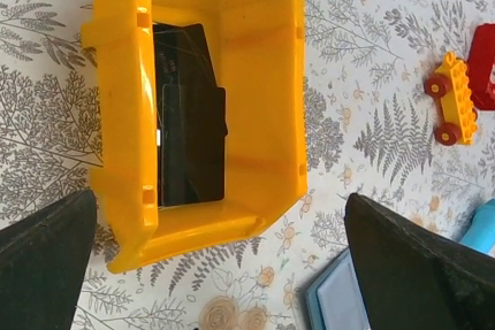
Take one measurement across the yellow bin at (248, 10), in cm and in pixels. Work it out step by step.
Real size ≈ 12.7 cm
Edge pixels: (102, 111), (303, 107)
Size in pixels = √((303 − 102)² + (111 − 107)²) = 201 px
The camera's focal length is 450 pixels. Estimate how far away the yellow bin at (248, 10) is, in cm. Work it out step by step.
Distance from the camera = focal length × real size / size in pixels = 450 × 12.7 / 201 = 28.4 cm
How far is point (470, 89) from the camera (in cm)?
57.4
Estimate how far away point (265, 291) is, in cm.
39.4
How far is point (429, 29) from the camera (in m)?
0.529
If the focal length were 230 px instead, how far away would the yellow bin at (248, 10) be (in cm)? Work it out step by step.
Distance from the camera = focal length × real size / size in pixels = 230 × 12.7 / 201 = 14.5 cm
